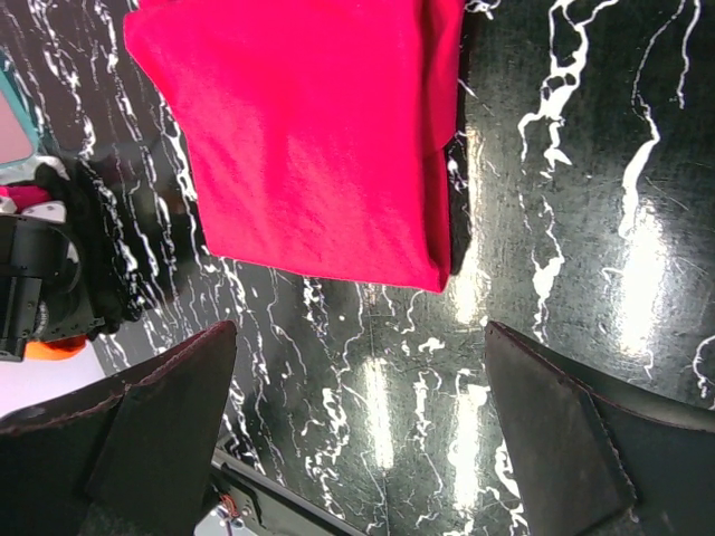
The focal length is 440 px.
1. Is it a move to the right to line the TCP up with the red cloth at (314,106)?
No
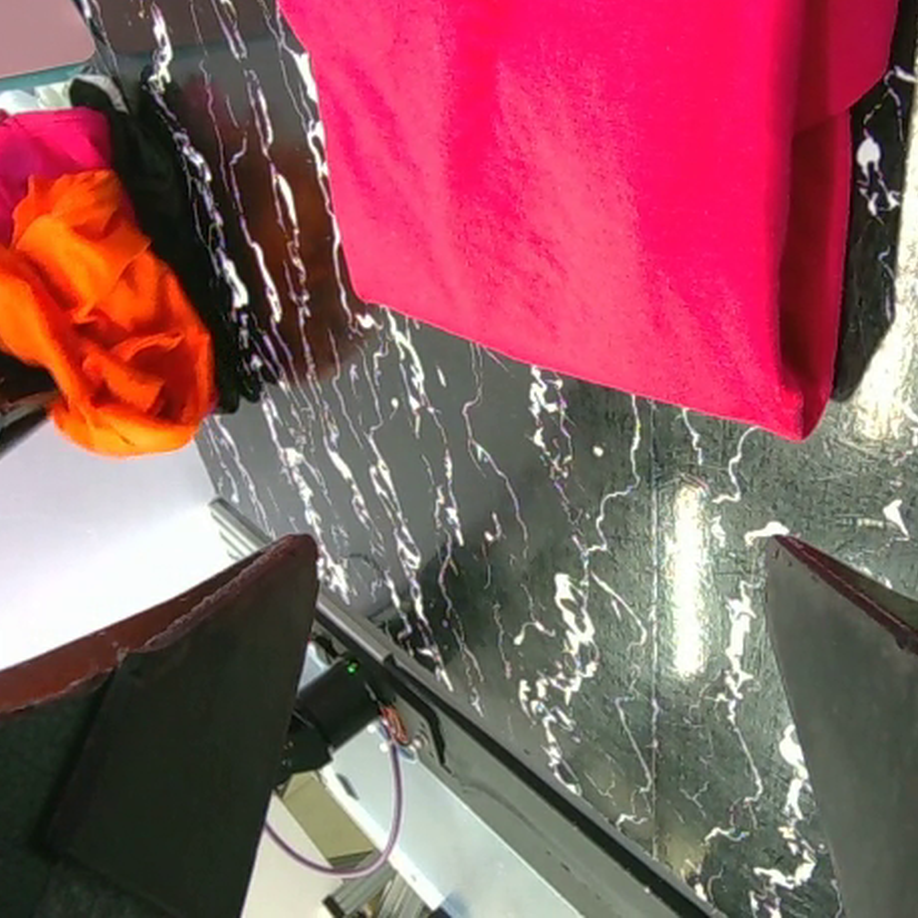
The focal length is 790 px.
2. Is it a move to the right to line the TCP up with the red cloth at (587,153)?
Yes
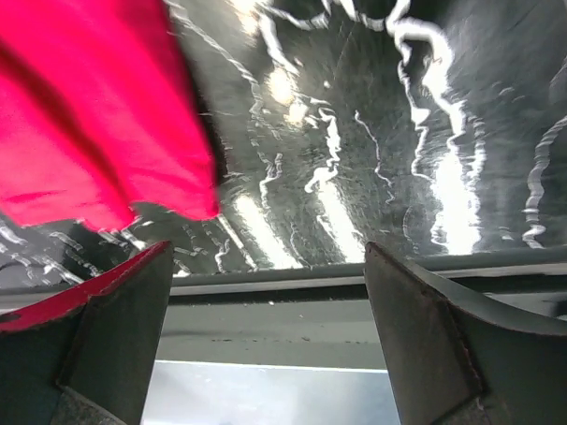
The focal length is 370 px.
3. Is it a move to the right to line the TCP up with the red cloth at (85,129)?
No
